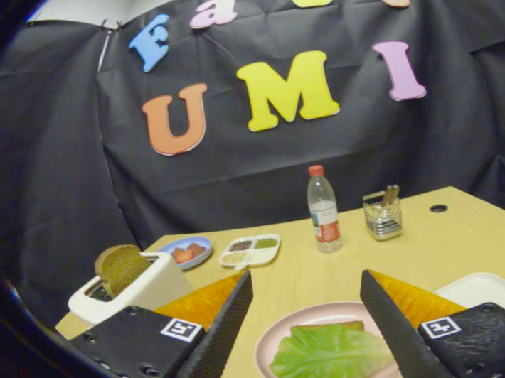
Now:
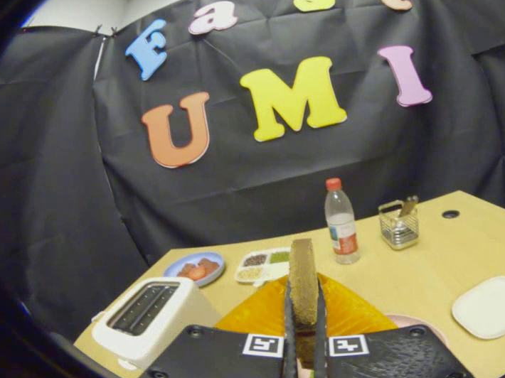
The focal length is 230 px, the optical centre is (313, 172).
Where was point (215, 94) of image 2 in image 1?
[213, 86]
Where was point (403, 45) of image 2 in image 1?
[399, 41]
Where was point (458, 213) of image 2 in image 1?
[446, 208]
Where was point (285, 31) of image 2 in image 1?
[282, 26]
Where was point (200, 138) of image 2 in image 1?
[196, 128]
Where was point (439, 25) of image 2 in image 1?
[437, 22]
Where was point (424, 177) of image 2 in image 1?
[417, 172]
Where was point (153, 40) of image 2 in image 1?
[155, 33]
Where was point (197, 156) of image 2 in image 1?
[193, 145]
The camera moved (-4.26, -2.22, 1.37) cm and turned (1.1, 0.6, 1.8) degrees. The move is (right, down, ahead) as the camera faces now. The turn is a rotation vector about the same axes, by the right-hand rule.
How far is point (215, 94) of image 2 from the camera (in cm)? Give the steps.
In image 1: (213, 86)
Lens distortion: too large to triangulate
Estimated depth ≈ 79.0 cm
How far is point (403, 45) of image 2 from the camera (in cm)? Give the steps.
In image 1: (399, 41)
Lens distortion: too large to triangulate
Estimated depth ≈ 79.0 cm
